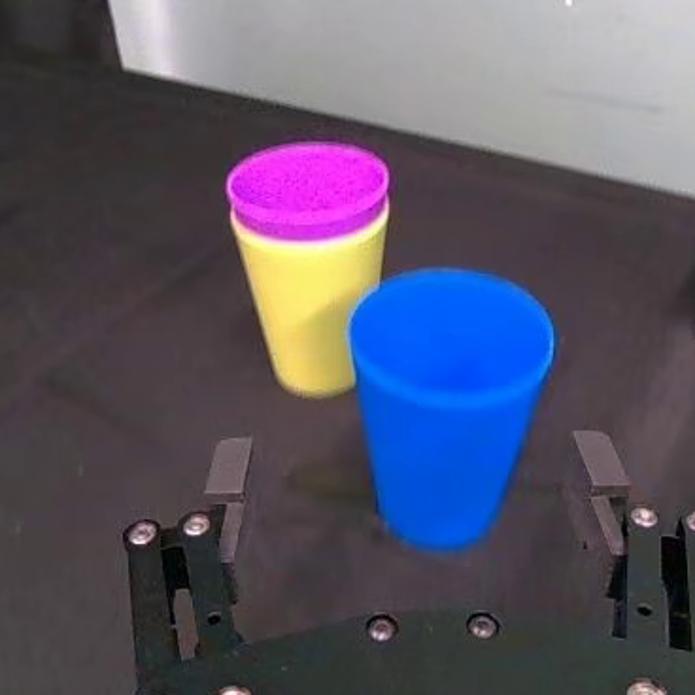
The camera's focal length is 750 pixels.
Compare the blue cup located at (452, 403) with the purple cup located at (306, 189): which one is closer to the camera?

The blue cup.

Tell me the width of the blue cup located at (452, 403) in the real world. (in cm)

About 5 centimetres.

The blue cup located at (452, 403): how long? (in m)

About 0.09 metres.

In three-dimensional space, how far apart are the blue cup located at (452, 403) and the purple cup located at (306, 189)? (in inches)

About 6 inches.

